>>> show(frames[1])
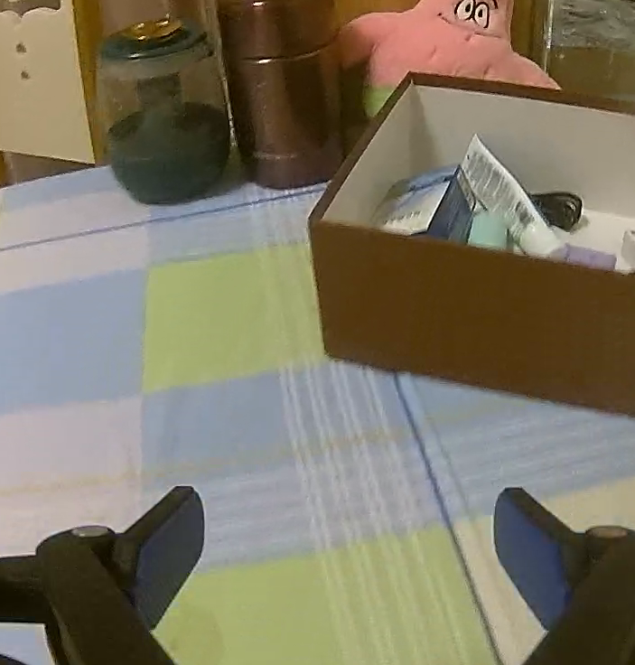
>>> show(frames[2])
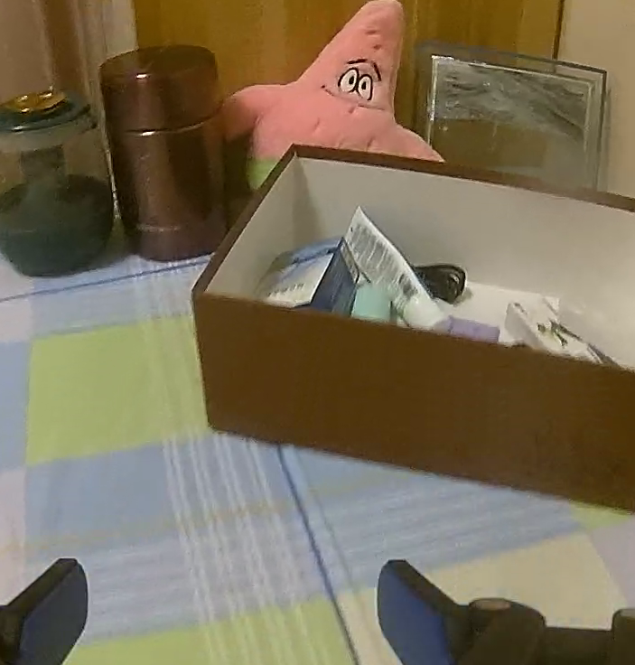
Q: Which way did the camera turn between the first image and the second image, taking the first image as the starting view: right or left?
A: right
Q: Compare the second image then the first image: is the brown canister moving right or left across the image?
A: right
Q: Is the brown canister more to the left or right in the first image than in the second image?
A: right
